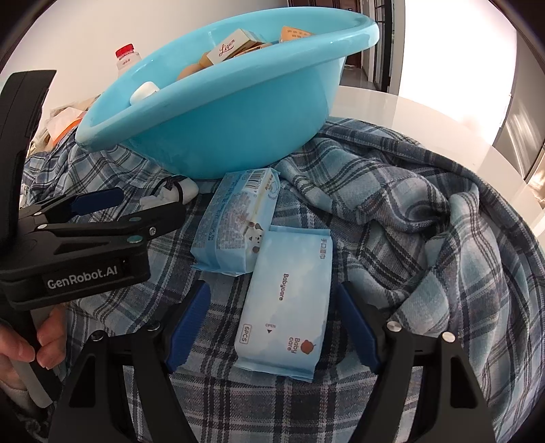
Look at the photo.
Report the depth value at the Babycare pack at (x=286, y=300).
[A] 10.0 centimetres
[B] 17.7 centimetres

[A]

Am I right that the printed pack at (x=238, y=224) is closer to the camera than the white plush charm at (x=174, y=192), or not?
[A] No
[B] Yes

[B]

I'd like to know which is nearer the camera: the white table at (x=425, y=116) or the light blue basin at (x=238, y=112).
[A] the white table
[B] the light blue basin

[B]

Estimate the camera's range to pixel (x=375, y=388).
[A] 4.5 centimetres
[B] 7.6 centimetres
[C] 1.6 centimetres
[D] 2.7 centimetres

[A]

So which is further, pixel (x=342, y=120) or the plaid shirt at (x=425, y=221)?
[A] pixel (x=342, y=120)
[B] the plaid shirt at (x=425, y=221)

[A]

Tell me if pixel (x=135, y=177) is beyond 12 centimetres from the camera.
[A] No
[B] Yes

[B]

